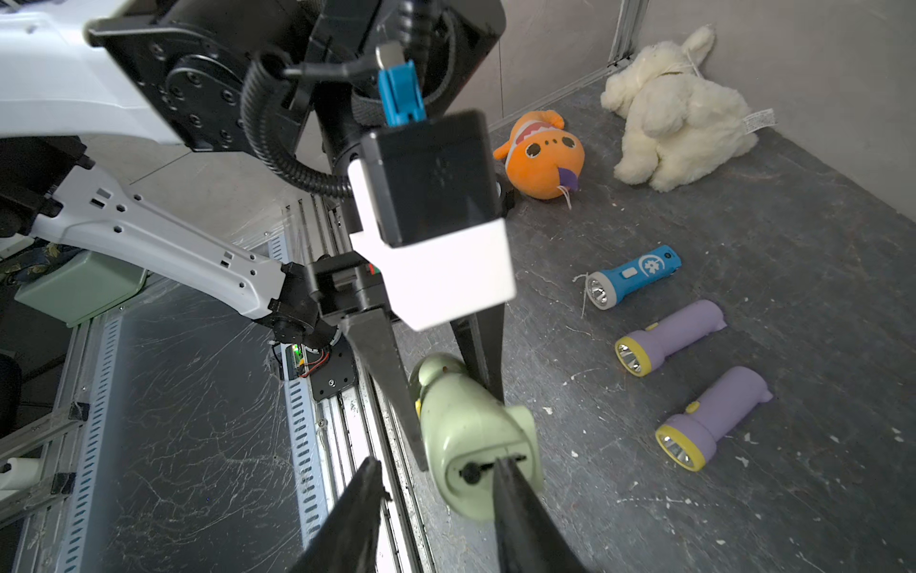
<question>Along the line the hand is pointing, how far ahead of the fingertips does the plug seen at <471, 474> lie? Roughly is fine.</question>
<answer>1 cm.</answer>
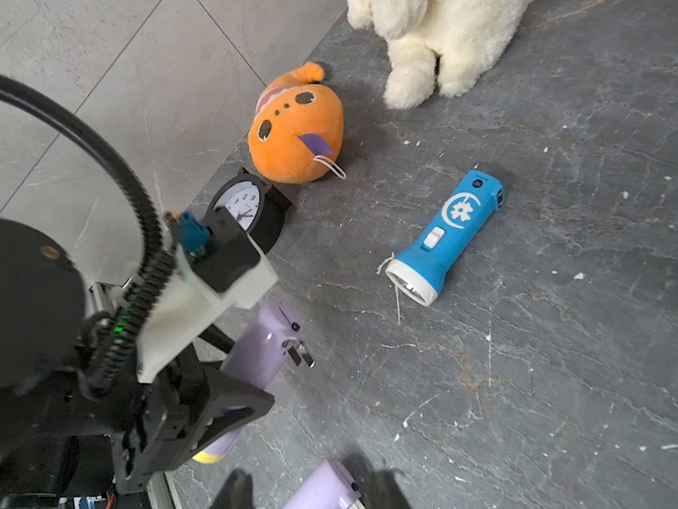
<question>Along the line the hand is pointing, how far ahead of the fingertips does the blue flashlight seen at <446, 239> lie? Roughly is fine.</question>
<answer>24 cm.</answer>
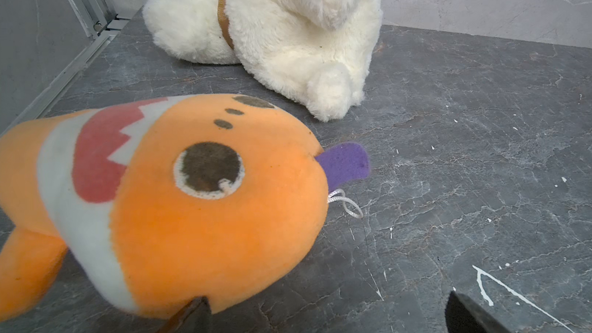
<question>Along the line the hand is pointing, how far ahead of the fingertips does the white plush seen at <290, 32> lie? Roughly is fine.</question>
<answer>17 cm.</answer>
